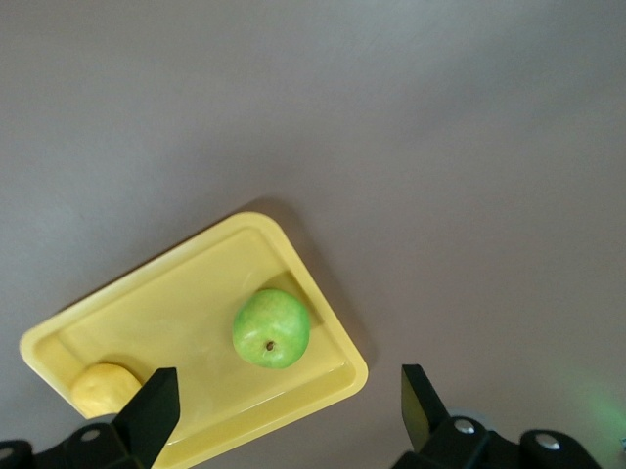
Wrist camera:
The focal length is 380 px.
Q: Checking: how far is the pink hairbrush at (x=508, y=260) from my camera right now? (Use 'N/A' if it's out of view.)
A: N/A
Q: Where in the image do you see the tray, and how far from the camera (in centimetres)? (Use 'N/A' if it's out of view.)
A: (x=176, y=303), 43.2 cm
